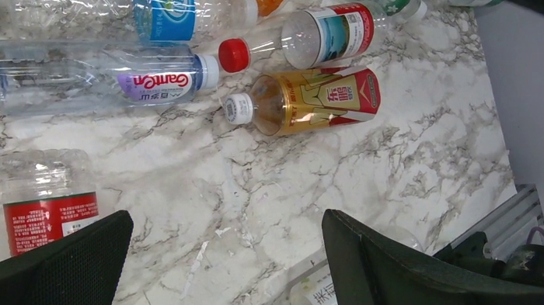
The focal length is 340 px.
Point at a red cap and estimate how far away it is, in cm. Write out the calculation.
Location: (233, 49)
Edge pixels: (234, 39), (234, 72)
Span in pixels = 72 - 39 = 33 px
Physical span ≈ 3.2 cm
Distance from the camera = focal length × physical span / span in pixels = 340 × 3.2 / 33 = 33.0 cm
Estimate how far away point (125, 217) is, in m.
0.143
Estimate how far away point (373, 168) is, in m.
0.472
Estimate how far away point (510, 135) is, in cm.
67.3
